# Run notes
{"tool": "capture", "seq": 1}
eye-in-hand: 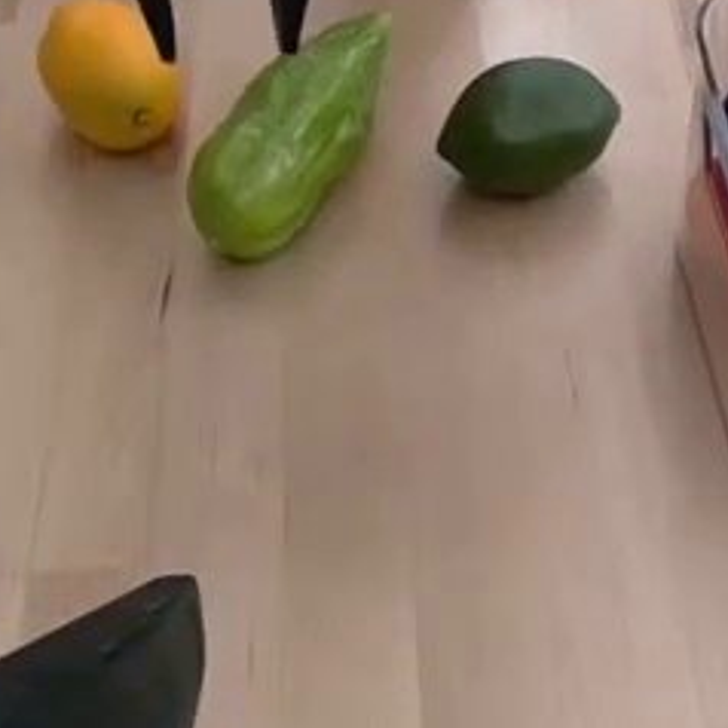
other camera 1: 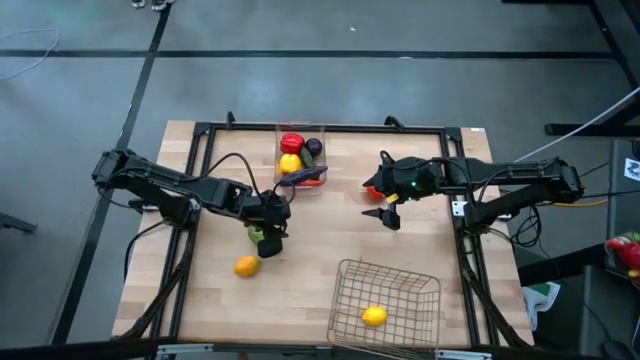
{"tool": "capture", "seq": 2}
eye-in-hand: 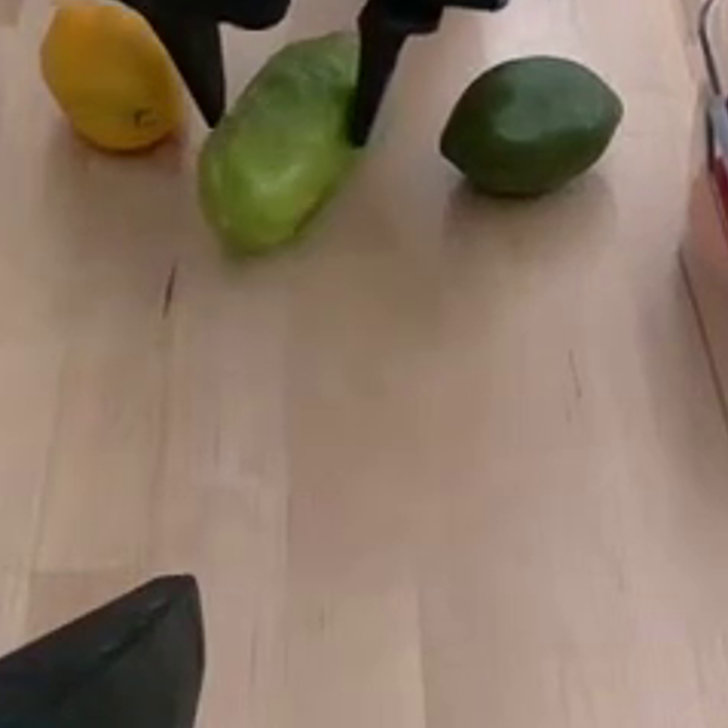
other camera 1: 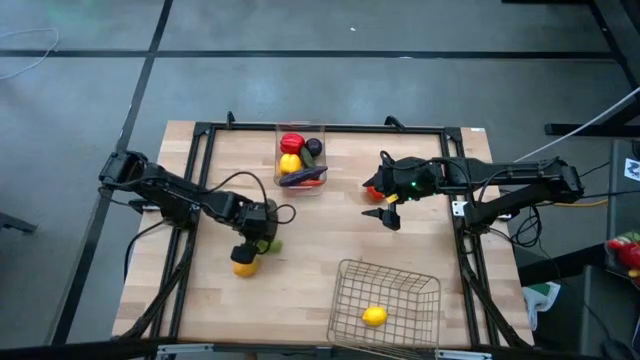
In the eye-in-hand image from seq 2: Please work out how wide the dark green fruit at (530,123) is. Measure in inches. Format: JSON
{"value_in": 2.6}
